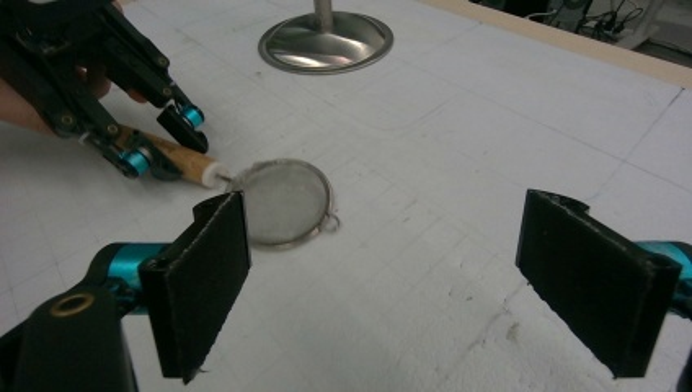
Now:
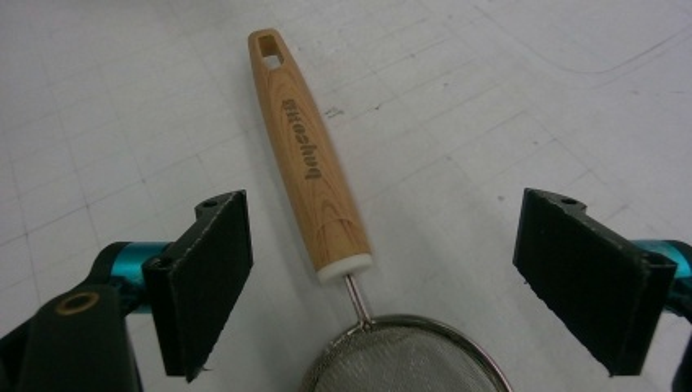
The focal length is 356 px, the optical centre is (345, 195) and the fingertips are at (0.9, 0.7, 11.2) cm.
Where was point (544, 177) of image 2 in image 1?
[364, 193]
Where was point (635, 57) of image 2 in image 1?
[425, 115]
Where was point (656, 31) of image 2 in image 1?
[438, 99]
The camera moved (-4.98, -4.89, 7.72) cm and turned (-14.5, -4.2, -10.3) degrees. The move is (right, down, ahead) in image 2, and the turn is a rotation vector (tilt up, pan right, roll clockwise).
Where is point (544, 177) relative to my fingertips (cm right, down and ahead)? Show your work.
Same point in image 1: (364, 193)
Lens distortion: small
With the camera's turn undone = (364, 193) rotated by (14.5, 4.2, 10.3) degrees = (400, 107)
Disparity in x = 400 − 544 = -144 px
Pixels from centre = 400 − 345 = 55 px
Depth = (focal length × move right − pixels from centre × move ahead) / disparity = (356 × (-4.98) − 55 × 7.72) / (-144) = (-1772.88 − 424.6) / (-144) = -2197.48 / (-144) = 15.3 cm
Right of the camera = (x − centre x) × depth / focal length = (544 − 345) × 15.3 / 356 = 8.6 cm
Down from the camera = (y − centre y) × depth / focal length = (177 − 195) × 15.3 / 356 = -0.8 cm
From the fingertips = (right, down, depth) − fingertips = (8.6, -0.8, 15.3) − (0.9, 0.7, 11.2) = (7.7, -1.5, 4.1) cm
Would the fingertips close on that exact spot? no
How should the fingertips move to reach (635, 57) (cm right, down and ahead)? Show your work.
Same point in image 1: (425, 115)
Lens distortion: small
With the camera's turn undone = (425, 115) rotated by (14.5, 4.2, 10.3) degrees = (485, 31)
Disparity in x = 485 − 635 = -150 px
Pixels from centre = 485 − 345 = 140 px
Depth = (focal length × move right − pixels from centre × move ahead) / disparity = (356 × (-4.98) − 140 × 7.72) / (-150) = (-1772.88 − 1080.8) / (-150) = -2853.68 / (-150) = 19.0 cm
Right of the camera = (x − centre x) × depth / focal length = (635 − 345) × 19.0 / 356 = 15.5 cm
Down from the camera = (y − centre y) × depth / focal length = (57 − 195) × 19.0 / 356 = -7.4 cm
From the fingertips = (right, down, depth) − fingertips = (15.5, -7.4, 19.0) − (0.9, 0.7, 11.2) = (14.6, -8.1, 7.8) cm
Would the fingertips close on that exact spot? no
